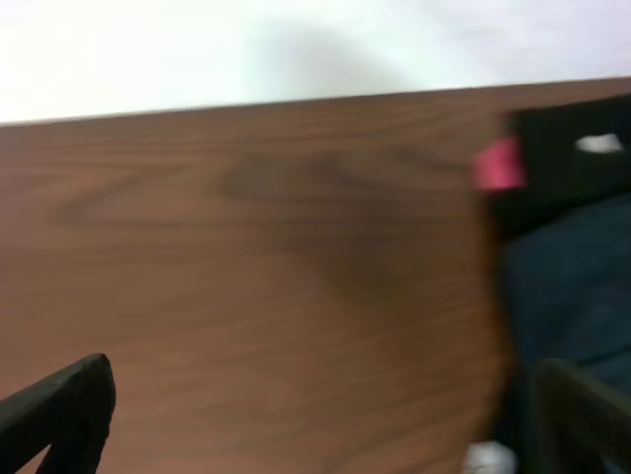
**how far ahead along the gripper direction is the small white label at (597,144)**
30.8 cm forward.

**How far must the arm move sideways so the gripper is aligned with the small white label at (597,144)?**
Close to 24.5 cm to the right.

